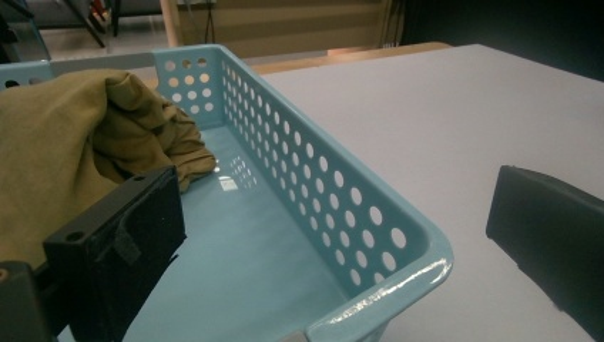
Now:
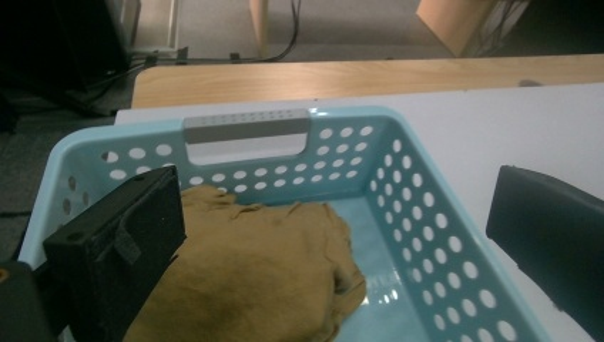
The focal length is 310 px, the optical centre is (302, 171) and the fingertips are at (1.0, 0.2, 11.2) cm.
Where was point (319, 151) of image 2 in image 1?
[171, 83]
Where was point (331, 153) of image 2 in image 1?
[181, 85]
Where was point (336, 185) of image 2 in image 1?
[201, 119]
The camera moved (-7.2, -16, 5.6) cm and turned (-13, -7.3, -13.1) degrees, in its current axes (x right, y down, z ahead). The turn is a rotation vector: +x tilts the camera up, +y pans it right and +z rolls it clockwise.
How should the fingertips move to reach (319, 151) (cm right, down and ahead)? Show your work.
Match in image 1: (171, 83)
Lens distortion: small
Without the rotation = (171, 83) rotated by (13, 7.3, 13.1) degrees = (237, -19)
Shift in y = -19 - 151 = -170 px
Pixels from centre = -19 - 171 = -190 px
Depth = (focal length * move down - pixels from centre * move ahead) / shift = (310 * (-16) - (-190) * 5.6) / (-170) = (-4960 - (-1064)) / (-170) = -3896 / (-170) = 22.9 cm
Right of the camera = (x - centre x) * depth / focal length = (319 - 302) * 22.9 / 310 = 1.3 cm
Down from the camera = (y - centre y) * depth / focal length = (151 - 171) * 22.9 / 310 = -1.5 cm
From the fingertips = (right, down, depth) - fingertips = (1.3, -1.5, 22.9) - (1.0, 0.2, 11.2) = (0.3, -1.7, 11.7) cm
Is that point where the fingertips would close? no
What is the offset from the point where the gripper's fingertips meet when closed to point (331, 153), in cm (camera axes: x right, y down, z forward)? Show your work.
Match in image 1: (181, 85)
Lens distortion: small
Without the rotation = (181, 85) rotated by (13, 7.3, 13.1) degrees = (246, -15)
Shift in y = -15 - 153 = -168 px
Pixels from centre = -15 - 171 = -186 px
Depth = (focal length * move down - pixels from centre * move ahead) / shift = (310 * (-16) - (-186) * 5.6) / (-168) = (-4960 - (-1041.6)) / (-168) = -3918.4 / (-168) = 23.3 cm
Right of the camera = (x - centre x) * depth / focal length = (331 - 302) * 23.3 / 310 = 2.2 cm
Down from the camera = (y - centre y) * depth / focal length = (153 - 171) * 23.3 / 310 = -1.4 cm
From the fingertips = (right, down, depth) - fingertips = (2.2, -1.4, 23.3) - (1.0, 0.2, 11.2) = (1.2, -1.6, 12.1) cm
Is that point where the fingertips would close? no
